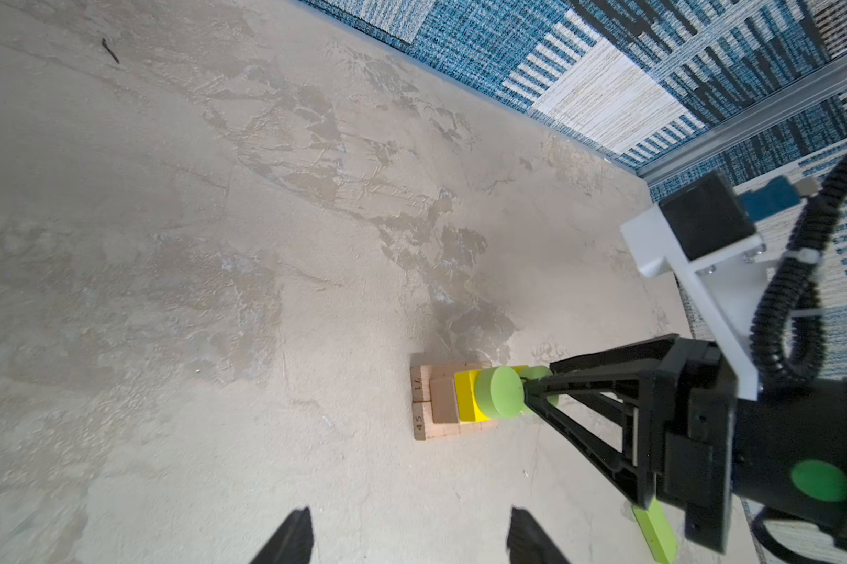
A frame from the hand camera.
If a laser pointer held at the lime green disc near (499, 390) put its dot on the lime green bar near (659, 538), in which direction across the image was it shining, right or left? right
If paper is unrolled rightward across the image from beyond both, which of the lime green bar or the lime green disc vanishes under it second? the lime green bar
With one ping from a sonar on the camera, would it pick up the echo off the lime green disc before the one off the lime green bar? yes
